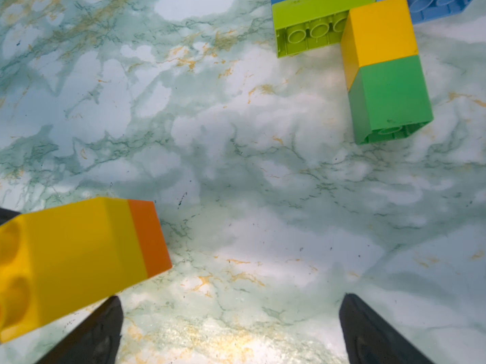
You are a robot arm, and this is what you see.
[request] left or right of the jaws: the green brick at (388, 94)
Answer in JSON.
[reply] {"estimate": "right"}
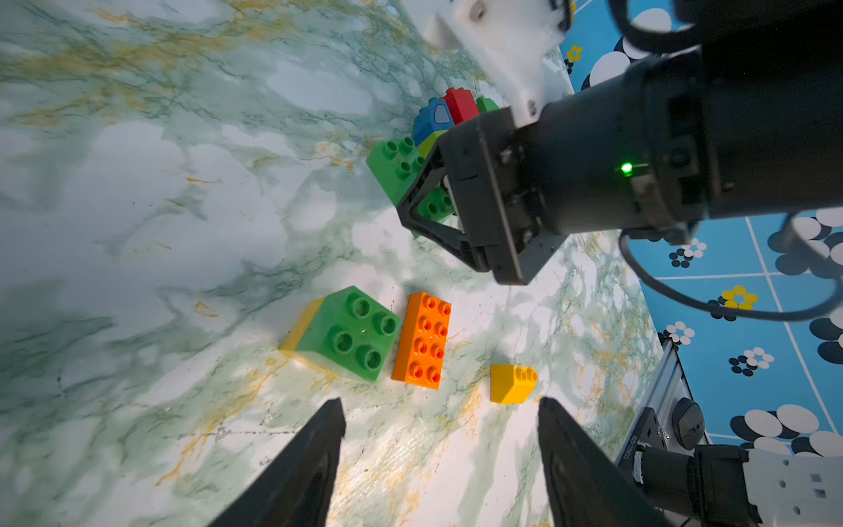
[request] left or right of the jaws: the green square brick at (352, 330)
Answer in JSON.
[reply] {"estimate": "left"}
